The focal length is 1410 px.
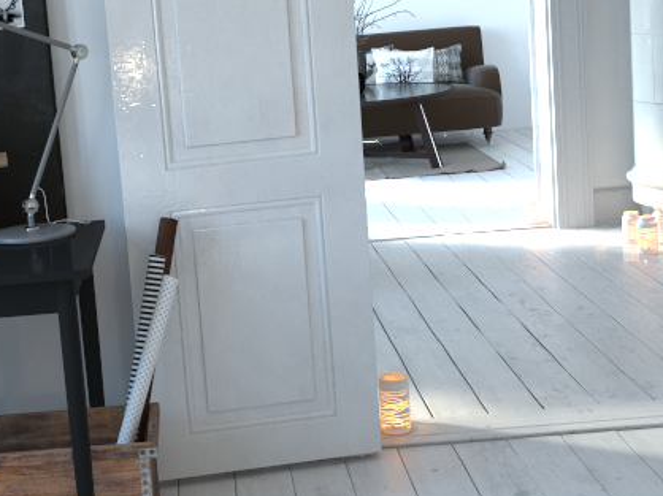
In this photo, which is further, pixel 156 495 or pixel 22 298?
pixel 156 495

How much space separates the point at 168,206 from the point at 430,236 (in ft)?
11.5

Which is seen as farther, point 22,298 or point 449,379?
point 449,379

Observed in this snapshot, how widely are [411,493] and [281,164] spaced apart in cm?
94

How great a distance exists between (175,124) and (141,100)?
0.11 meters

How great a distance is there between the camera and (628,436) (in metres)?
4.12

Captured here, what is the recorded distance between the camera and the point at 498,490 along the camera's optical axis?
3755mm

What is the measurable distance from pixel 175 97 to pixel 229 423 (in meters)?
0.92

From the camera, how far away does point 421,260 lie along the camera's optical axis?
21.6 ft

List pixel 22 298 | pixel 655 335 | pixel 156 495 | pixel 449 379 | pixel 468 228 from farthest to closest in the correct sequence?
pixel 468 228, pixel 655 335, pixel 449 379, pixel 156 495, pixel 22 298

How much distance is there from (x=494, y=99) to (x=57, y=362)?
6.60 meters

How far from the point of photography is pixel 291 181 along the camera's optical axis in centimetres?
382

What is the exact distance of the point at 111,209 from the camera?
3.89 m

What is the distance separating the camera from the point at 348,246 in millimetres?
3891

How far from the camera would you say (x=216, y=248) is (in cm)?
380

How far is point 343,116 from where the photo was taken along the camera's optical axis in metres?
3.82

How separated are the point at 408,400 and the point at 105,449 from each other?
44.0 inches

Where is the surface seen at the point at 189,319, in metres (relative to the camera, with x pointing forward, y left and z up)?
(3.82, 0.39, -0.19)

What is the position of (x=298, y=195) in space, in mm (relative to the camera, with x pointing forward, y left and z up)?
(3830, 90, 142)

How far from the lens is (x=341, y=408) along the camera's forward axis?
13.0 feet

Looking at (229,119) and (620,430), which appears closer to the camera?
(229,119)

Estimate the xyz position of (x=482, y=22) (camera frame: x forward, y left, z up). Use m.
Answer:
(10.94, -1.15, 1.73)

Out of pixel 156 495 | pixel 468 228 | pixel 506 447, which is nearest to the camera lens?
pixel 156 495
